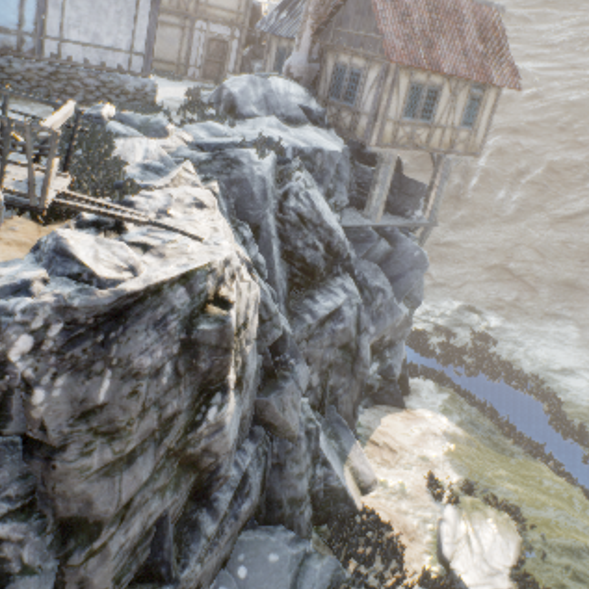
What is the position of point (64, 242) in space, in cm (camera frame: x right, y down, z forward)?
(-253, -61, 651)

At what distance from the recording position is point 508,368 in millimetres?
28879

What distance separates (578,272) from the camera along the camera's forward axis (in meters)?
37.0

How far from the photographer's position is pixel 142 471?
24.0ft

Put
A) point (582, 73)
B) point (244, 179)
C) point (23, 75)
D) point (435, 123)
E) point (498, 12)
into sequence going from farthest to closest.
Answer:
point (582, 73)
point (498, 12)
point (435, 123)
point (23, 75)
point (244, 179)

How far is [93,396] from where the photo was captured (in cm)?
644

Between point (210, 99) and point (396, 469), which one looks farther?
point (210, 99)

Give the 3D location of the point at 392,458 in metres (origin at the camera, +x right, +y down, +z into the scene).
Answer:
(2.87, 4.61, 18.06)

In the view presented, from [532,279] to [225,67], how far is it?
22.0m

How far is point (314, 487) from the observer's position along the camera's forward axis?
1362 cm

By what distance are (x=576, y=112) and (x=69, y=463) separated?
56691 mm

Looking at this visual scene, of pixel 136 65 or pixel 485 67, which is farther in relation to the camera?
pixel 485 67

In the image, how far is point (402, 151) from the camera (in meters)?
22.0

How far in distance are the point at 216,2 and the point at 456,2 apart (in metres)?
11.6

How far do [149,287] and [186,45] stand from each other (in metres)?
24.2

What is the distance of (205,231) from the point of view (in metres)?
8.31

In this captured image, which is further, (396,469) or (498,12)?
(498,12)

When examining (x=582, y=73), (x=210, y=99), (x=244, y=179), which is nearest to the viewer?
(x=244, y=179)

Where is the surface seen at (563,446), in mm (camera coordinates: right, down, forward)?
(10513, 5742, 24116)

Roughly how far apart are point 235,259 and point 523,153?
45265mm

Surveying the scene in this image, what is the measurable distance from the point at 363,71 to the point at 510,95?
41548 mm

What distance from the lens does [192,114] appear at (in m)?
18.8

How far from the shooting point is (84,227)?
24.6 ft
